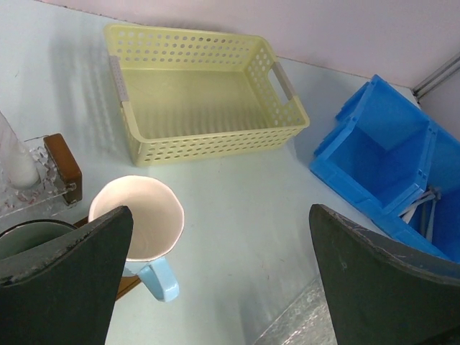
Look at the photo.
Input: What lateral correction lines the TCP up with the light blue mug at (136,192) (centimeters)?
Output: The sideways correction needed to align the end effector with the light blue mug at (136,192) is 8.0 cm to the left.
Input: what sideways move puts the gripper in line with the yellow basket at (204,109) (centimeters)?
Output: I need to move sideways to line up with the yellow basket at (204,109), and the move is 3.0 cm to the left.
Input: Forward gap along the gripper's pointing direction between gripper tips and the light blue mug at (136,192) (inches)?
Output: Ignoring sideways offset, the light blue mug at (136,192) is ahead of the fingertips along the gripper's axis by 3.7 in.
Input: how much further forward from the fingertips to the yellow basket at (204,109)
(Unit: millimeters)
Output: The yellow basket at (204,109) lies ahead of the gripper tips, along the gripper axis, by 359 mm.
